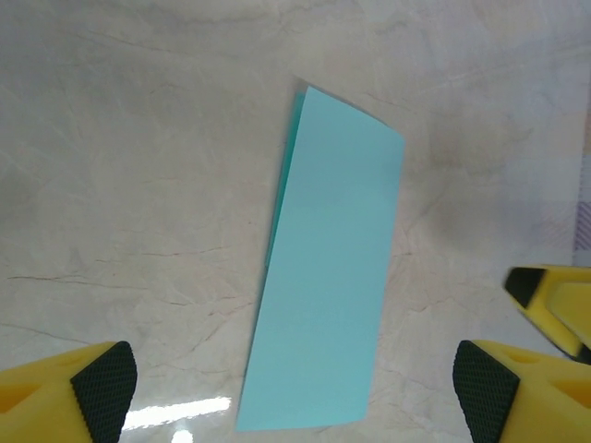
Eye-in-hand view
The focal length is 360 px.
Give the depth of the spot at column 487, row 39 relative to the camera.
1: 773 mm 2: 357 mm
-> 2
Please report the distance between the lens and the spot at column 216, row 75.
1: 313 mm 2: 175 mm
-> 2
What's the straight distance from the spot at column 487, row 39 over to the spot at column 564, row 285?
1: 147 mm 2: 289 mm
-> 2
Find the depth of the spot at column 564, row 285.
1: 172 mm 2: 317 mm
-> 1
